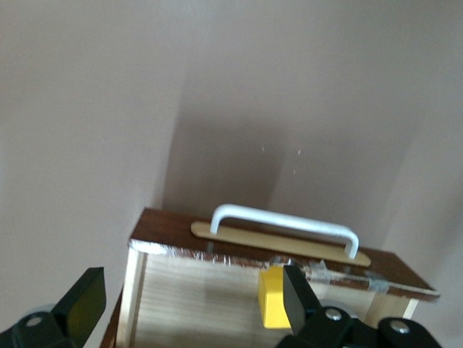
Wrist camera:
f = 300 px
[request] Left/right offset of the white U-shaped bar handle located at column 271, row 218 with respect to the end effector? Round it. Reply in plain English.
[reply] The side offset from the fingertips to the white U-shaped bar handle located at column 271, row 218 works out to 7 cm right.
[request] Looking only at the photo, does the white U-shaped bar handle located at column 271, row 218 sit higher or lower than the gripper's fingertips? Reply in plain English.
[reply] The white U-shaped bar handle located at column 271, row 218 is higher in the photo.
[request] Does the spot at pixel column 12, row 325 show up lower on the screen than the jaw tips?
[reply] Yes.
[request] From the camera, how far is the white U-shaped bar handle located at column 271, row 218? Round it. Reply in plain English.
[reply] The distance from the camera to the white U-shaped bar handle located at column 271, row 218 is 32 cm.
